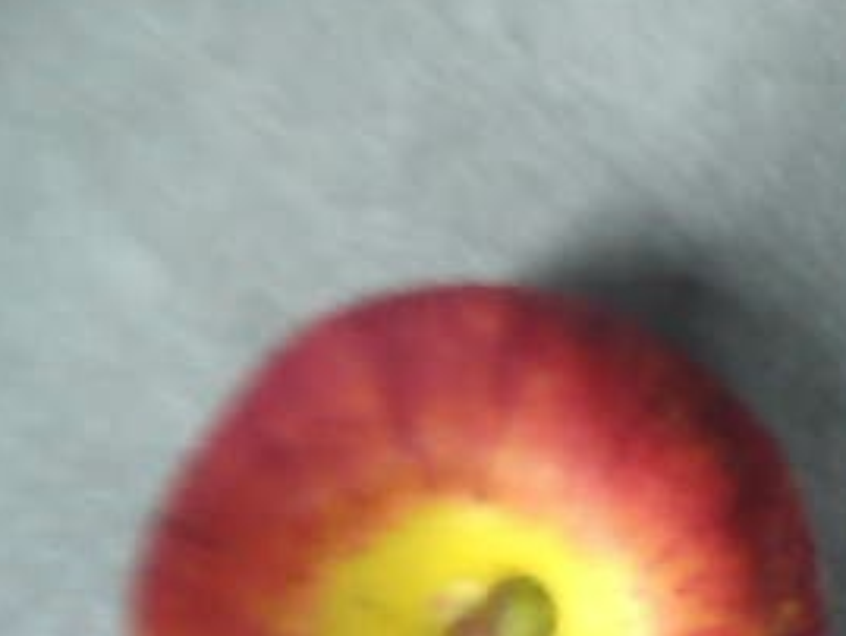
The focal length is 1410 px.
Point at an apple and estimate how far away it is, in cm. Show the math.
Location: (482, 596)
Edges: (133, 626), (822, 626)
Size in pixels = 822 - 133 = 689 px
True size: about 6.5 cm
Depth = focal length * true size / size in pixels = 1410 * 6.5 / 689 = 13.3 cm
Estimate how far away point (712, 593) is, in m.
0.125
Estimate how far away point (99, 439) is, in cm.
19.8
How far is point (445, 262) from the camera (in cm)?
19.6
